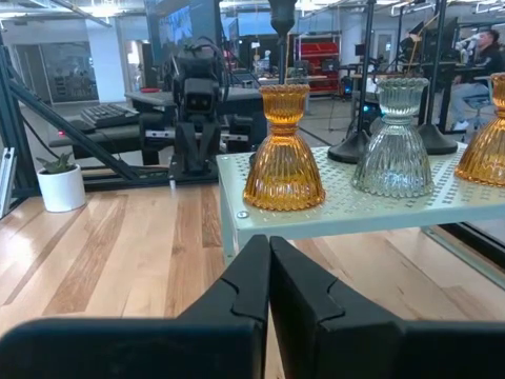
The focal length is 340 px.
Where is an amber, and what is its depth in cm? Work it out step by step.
Location: (283, 185)
Opposite edges: (284, 85), (284, 210)
Size in the image = 210 - 85 = 125 px
Physical size ≈ 9.3 cm
Depth = focal length × physical size / size in the image = 340 × 9.3 / 125 = 25.3 cm
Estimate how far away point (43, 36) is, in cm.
389.9
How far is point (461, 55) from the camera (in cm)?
445.6
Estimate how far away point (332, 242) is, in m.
0.49
